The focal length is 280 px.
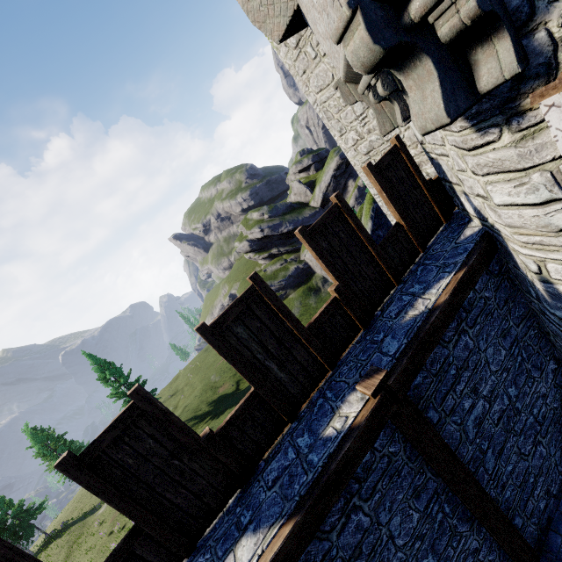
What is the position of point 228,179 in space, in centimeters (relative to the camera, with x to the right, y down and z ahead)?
(-1477, -2867, 7944)

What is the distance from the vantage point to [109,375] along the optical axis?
1390 inches

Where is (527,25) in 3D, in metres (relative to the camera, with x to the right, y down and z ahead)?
(1.99, -2.06, 2.27)

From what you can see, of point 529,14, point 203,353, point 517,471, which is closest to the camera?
point 529,14

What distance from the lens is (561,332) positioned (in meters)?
4.42

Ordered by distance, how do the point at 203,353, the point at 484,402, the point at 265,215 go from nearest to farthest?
the point at 484,402, the point at 265,215, the point at 203,353

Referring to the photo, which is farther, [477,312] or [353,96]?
[353,96]

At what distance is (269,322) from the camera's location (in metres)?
4.18

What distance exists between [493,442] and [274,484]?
3.77 metres

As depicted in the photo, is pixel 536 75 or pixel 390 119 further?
pixel 390 119

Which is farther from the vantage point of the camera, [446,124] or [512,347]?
[512,347]

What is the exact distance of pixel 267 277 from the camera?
52.5 m

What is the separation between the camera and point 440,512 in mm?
4109

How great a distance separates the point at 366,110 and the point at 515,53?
6399 mm

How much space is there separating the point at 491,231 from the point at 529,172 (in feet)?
6.02

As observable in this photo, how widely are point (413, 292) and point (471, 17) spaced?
3.48 metres

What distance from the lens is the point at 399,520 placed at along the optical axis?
3.79m

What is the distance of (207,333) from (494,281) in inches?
191

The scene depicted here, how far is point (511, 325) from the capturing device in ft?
16.4

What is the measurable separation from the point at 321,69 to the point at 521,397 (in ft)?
30.2

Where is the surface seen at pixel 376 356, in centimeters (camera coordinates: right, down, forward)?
(140, 112, 413)

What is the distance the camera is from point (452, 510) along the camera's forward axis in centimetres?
421

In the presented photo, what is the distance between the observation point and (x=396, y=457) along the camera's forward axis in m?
3.81
